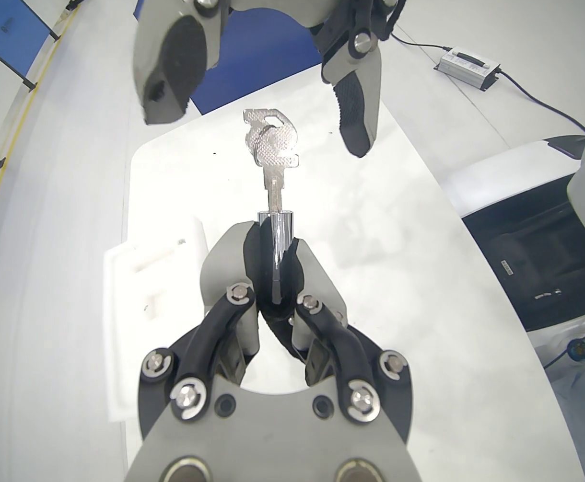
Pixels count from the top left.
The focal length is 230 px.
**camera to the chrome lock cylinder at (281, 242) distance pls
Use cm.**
12cm.

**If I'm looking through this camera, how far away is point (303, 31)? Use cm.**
51cm.

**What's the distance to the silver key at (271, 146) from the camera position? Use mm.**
117mm.

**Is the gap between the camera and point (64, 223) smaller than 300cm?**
Yep.

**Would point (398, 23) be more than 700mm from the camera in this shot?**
Yep.

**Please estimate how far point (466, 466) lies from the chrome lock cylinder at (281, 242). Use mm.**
347mm.

